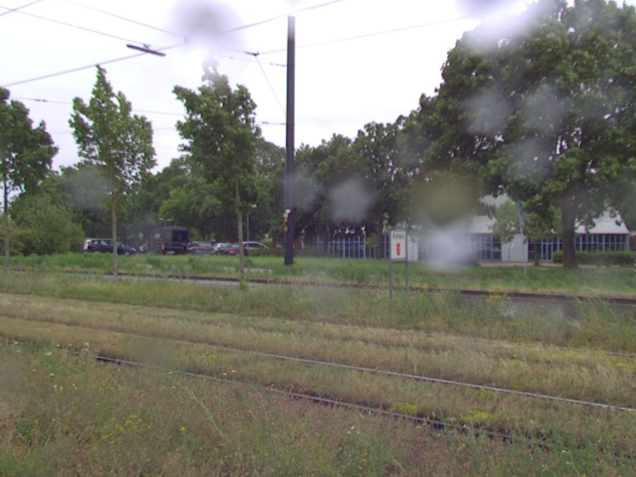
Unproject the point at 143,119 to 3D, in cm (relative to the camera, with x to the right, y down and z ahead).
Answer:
(-548, -365, 2147)

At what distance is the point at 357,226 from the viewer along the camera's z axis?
54336 millimetres

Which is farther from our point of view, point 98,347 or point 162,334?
point 162,334

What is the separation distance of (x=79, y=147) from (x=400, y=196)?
21.7 m

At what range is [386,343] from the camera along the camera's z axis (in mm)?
10038

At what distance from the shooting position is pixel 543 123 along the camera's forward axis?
27248 mm

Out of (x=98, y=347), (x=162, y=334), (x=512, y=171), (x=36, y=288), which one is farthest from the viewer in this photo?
(x=512, y=171)

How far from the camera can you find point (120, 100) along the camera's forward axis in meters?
20.6

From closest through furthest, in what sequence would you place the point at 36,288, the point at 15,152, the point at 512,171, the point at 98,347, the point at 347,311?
the point at 98,347 < the point at 347,311 < the point at 36,288 < the point at 15,152 < the point at 512,171

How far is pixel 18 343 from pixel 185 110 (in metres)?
9.05

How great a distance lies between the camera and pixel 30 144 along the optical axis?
24.9 metres

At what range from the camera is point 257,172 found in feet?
59.7

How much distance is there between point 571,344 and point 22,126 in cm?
2082

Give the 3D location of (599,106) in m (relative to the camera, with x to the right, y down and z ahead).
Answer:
(10.67, -4.88, 25.72)

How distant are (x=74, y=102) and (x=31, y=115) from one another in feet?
17.1

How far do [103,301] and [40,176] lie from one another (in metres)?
9.58

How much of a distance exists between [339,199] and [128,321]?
34.4m

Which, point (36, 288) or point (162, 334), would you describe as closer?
point (162, 334)

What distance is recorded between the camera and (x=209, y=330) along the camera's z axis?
428 inches

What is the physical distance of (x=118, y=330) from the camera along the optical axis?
1136 centimetres

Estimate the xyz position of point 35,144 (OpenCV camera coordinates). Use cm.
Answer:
(-1029, -332, 2497)

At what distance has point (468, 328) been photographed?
1146 cm

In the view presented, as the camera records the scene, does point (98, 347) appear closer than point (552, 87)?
Yes
